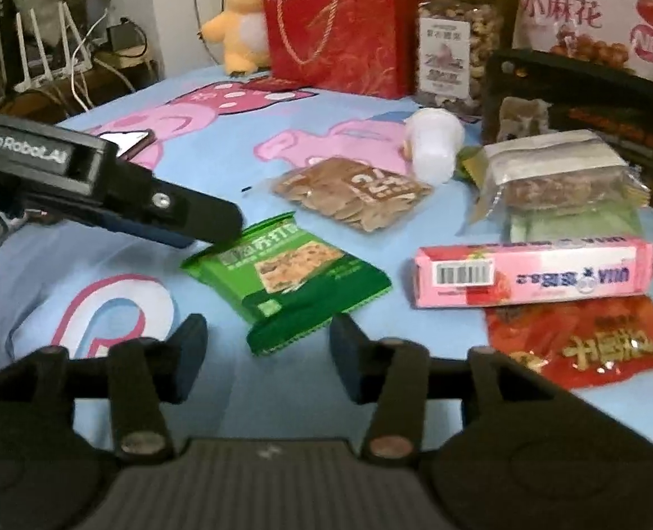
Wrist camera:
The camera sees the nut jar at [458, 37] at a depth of 389 mm.
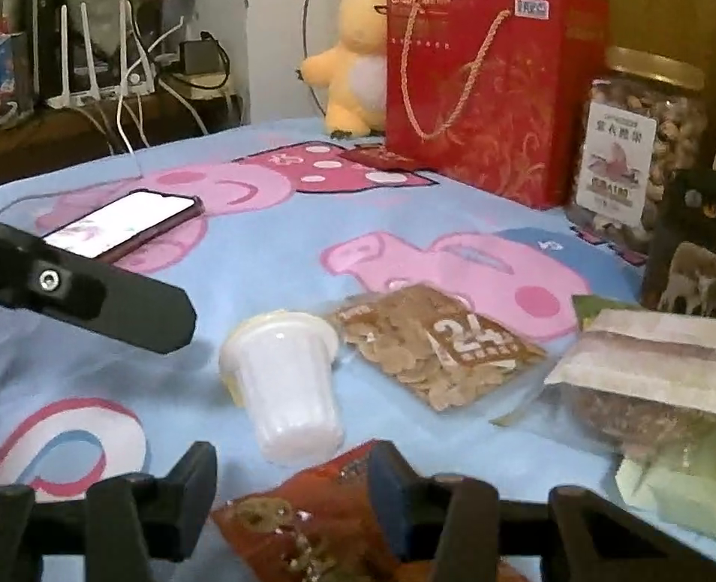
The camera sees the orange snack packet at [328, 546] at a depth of 161 mm.
